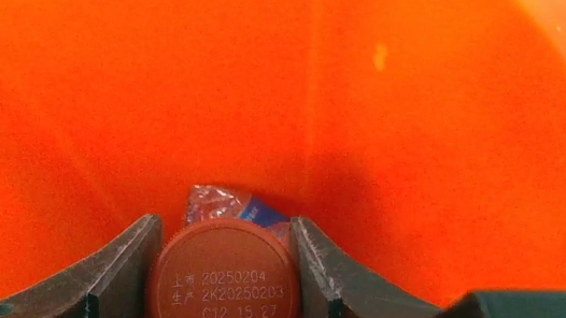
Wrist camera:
Query: hmm, the bin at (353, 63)... left of my hand or right?
Result: right
Query: How far does the hand need to go straight ahead to be even with the bin (inches)?
Result: 5.8 inches
